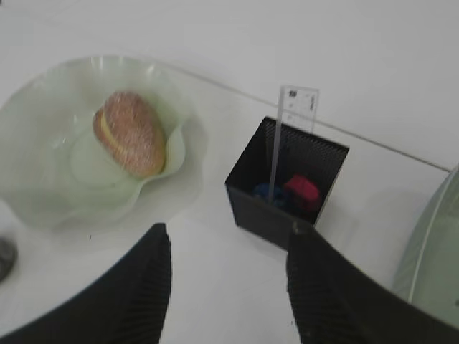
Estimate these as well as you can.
- fingertip-to-black pen holder at pixel (247, 194) lateral offset: Right: 1.7 cm
- sensor-to-black pen holder at pixel (247, 194) distance: 26.1 cm
